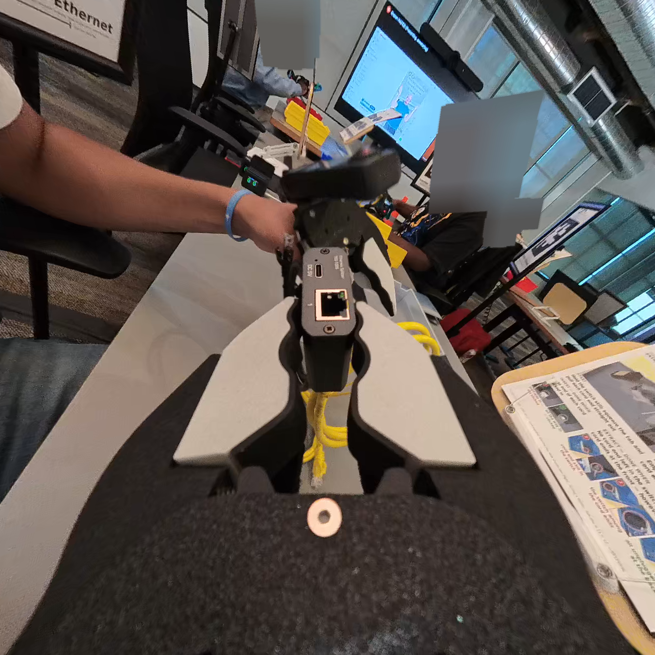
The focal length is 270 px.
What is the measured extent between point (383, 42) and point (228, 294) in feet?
12.680

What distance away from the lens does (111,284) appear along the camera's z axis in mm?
1145

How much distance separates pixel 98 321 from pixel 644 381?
1.447 metres

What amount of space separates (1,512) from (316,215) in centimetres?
32.7

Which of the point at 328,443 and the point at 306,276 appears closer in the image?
the point at 306,276

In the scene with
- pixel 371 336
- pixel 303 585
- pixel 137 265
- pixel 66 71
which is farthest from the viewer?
pixel 66 71

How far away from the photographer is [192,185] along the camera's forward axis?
0.319 metres

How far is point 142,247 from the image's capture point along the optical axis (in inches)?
54.58

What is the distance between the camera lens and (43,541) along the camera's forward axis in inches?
7.56

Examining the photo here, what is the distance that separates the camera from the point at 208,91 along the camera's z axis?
1488 mm

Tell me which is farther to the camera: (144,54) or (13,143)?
(144,54)

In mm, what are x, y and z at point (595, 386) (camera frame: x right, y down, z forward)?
(402, 88, 411)

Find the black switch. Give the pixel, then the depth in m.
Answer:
(328, 301), 0.115 m

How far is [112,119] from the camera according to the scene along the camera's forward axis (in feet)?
6.844

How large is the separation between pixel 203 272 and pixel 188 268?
23 mm

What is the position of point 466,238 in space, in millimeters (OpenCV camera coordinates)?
(609, -390, 1204)

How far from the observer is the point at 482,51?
387.0 cm

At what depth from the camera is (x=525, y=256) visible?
110.4 centimetres
